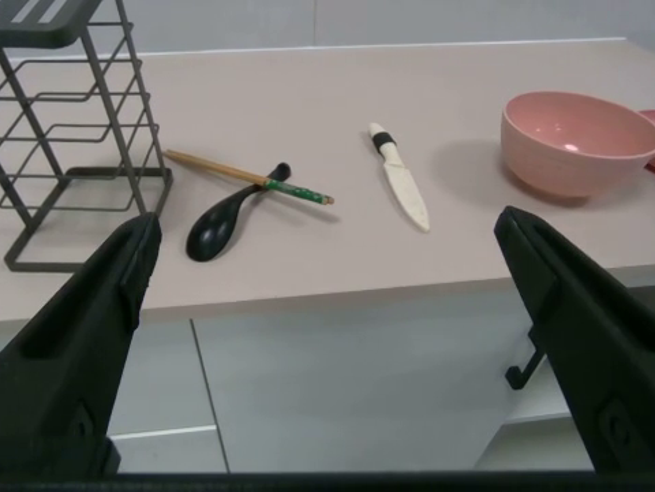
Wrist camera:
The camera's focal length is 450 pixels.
Q: The white knife at x=401, y=174 is how far from the camera?
A: 19.4 in
Q: The black spoon at x=228, y=224 is how far from the camera?
A: 15.6 in
Q: The point at x=206, y=334 is how far from the camera?
A: 15.4 in
Q: The point at x=549, y=151 is how far from the camera?
A: 16.9 in
Q: The point at x=415, y=187 is how far from the camera?
A: 18.7 in
Q: The point at x=269, y=459 is how far from the camera?
A: 23.6 in
